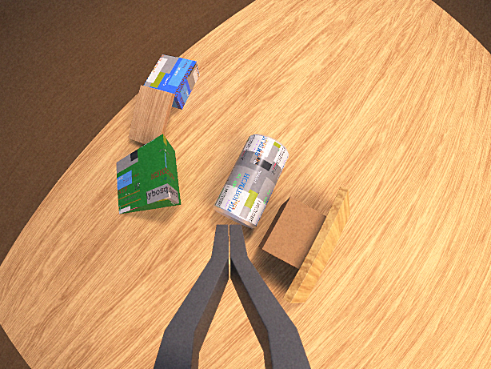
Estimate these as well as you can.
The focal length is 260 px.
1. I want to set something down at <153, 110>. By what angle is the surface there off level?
28 degrees
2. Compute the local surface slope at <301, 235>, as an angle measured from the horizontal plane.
0 degrees
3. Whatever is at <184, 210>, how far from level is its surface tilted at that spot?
0 degrees
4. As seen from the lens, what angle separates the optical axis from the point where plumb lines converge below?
12 degrees
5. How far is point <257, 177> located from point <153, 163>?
14.5 cm
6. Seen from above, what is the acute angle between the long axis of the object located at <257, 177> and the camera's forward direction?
21 degrees
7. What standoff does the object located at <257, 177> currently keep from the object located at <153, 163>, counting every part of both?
5.5 cm
